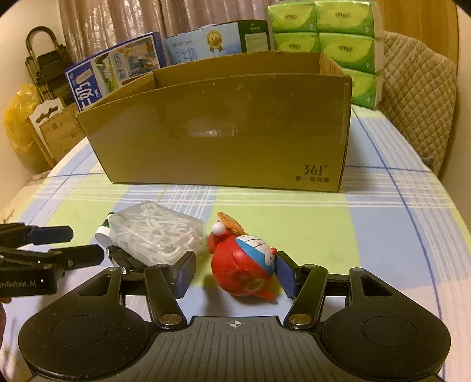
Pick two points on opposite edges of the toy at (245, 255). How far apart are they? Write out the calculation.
Actual size: about 3.8 cm
Endpoints: (212, 254), (274, 257)
Apparent size = sqrt((274 - 212)^2 + (257 - 254)^2) = 62 px
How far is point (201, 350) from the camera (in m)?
0.046
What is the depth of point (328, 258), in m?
0.171
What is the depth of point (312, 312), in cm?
6.0
